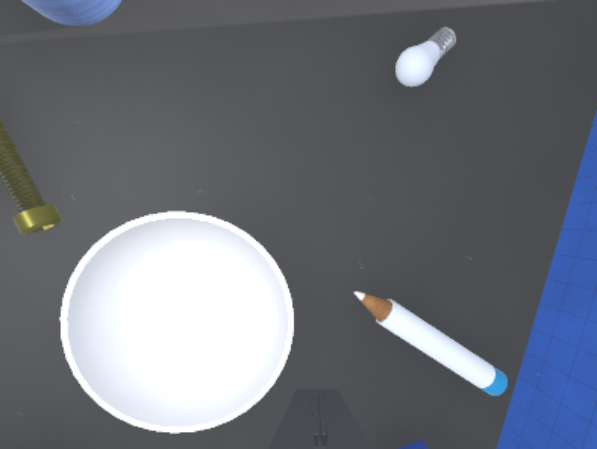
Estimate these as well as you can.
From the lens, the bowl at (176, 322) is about 7 inches away.
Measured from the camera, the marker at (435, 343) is 7 inches away.
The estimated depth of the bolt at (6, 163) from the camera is 6 inches.
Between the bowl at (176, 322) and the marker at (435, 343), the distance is 6 inches.
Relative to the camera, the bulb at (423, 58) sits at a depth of 7 inches.
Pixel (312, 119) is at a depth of 7 inches.
